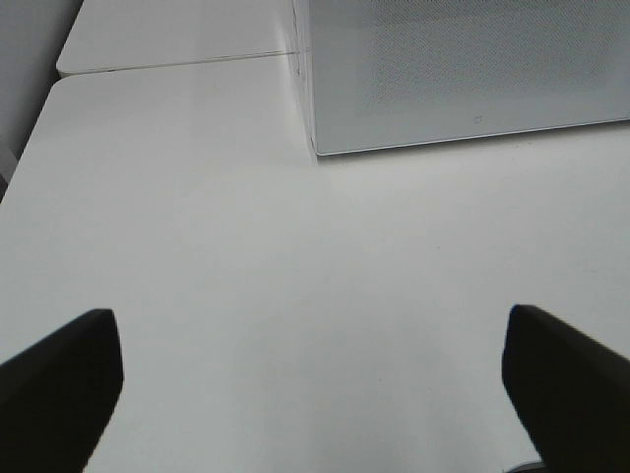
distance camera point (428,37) 0.430 meters.
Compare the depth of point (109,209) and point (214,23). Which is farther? Point (214,23).
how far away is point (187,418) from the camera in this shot 0.358 meters.
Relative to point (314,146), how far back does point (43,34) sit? 0.185 meters.
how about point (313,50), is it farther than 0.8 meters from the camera No.
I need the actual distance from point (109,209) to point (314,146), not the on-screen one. 0.221 meters.
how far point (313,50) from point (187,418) 0.312 meters.
